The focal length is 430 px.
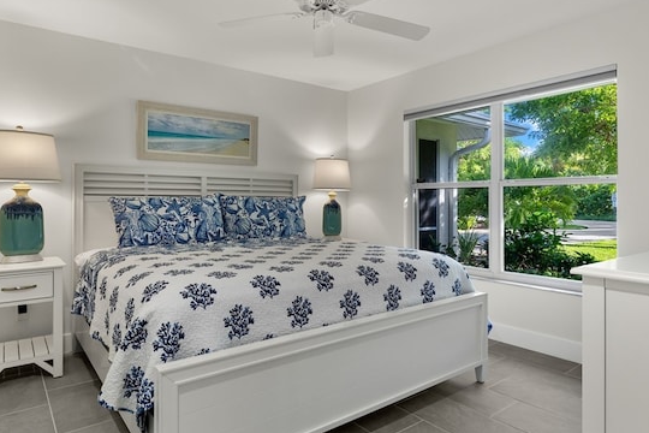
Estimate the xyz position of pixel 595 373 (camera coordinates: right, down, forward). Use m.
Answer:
(0.70, 0.41, 1.13)

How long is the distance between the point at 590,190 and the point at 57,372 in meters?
3.85

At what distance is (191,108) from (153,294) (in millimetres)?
2448

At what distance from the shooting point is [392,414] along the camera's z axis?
2.29 m

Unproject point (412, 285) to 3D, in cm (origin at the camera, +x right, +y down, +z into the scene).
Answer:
(49, 38, 238)

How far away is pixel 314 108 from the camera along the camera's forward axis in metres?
4.68

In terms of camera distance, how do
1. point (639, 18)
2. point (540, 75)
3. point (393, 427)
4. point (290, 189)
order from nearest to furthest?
point (393, 427)
point (639, 18)
point (540, 75)
point (290, 189)

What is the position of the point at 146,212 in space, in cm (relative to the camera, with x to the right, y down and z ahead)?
(-130, -3, 308)

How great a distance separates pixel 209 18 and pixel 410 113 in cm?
216

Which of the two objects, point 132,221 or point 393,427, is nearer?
point 393,427

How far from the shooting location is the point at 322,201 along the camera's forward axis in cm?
475

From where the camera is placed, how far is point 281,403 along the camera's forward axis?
5.94ft

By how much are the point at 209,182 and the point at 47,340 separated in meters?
1.72

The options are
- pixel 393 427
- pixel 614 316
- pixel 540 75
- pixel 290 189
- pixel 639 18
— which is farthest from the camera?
pixel 290 189

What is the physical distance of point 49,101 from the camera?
3113mm

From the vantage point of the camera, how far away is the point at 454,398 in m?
2.47

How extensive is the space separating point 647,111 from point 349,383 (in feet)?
8.17

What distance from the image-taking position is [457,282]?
2.65m

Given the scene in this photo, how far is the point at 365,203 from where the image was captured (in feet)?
15.7

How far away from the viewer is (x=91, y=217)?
3.30 metres

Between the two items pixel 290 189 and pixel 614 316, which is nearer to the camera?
pixel 614 316

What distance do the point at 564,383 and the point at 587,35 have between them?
2337 millimetres

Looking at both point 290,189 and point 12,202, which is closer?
point 12,202
